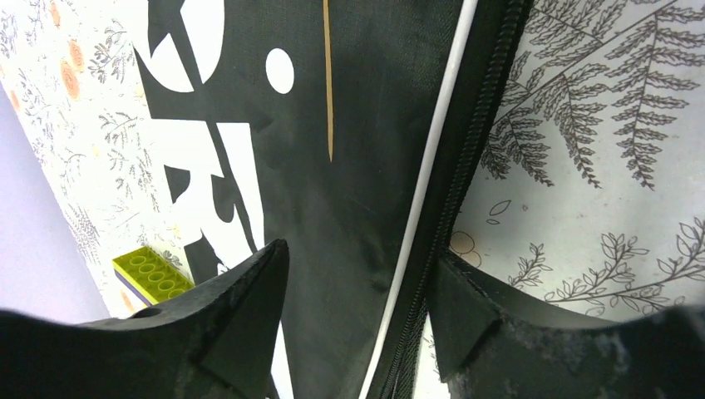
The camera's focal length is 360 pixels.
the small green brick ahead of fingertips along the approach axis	8cm.
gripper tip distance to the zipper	7cm.
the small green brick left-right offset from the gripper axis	Left by 19cm.
